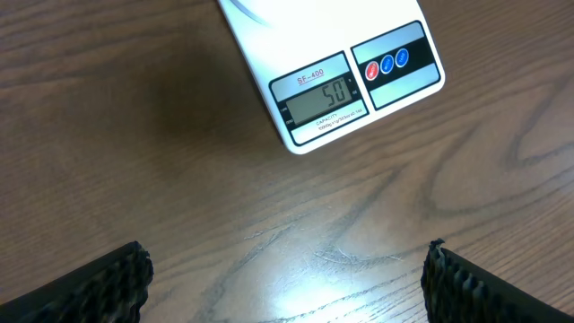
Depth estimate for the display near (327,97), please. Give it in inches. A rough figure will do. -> 9in
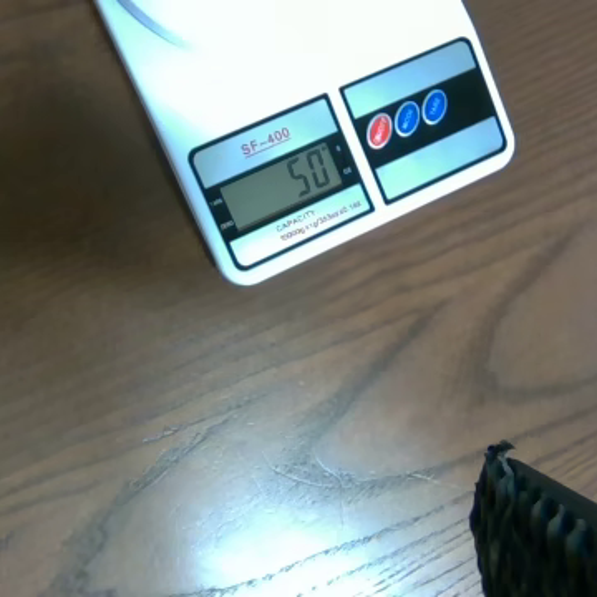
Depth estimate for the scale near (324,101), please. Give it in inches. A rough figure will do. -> 9in
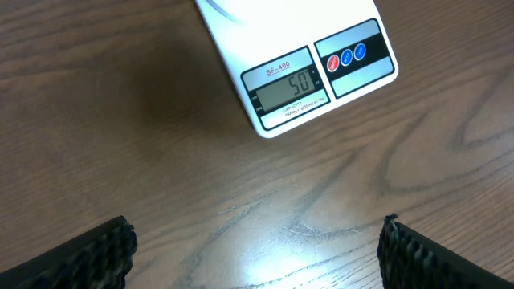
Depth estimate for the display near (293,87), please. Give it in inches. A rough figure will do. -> 9in
